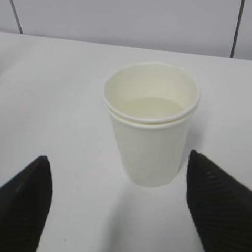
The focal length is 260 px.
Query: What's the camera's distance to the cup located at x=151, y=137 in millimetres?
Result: 187
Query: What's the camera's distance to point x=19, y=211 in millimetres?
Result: 83
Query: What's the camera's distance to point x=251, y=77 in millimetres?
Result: 349
